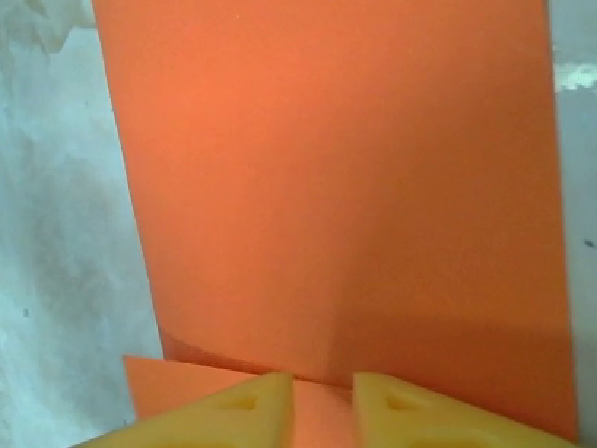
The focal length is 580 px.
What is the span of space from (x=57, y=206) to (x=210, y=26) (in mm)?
98

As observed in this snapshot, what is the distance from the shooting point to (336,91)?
8.9 centimetres

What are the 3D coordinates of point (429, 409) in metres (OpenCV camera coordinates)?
(0.018, 0.025, 0.077)

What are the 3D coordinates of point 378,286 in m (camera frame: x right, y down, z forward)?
(0.013, 0.010, 0.093)

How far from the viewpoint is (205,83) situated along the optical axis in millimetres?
113

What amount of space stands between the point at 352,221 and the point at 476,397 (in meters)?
0.032

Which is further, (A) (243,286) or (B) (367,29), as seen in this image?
(A) (243,286)

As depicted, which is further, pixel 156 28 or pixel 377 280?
pixel 156 28

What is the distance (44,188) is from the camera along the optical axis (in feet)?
0.605

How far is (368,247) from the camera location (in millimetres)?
92

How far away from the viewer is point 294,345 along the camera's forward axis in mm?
112

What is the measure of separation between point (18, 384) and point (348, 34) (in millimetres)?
232

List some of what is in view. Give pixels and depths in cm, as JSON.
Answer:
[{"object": "paper", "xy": [336, 118], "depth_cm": 9.1}]

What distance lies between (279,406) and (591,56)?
0.059 meters

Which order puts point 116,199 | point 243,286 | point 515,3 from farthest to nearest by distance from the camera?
point 116,199 → point 243,286 → point 515,3

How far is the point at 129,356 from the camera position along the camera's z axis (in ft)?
0.545

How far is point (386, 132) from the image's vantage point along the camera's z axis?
0.084 metres

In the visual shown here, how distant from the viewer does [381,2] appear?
80mm
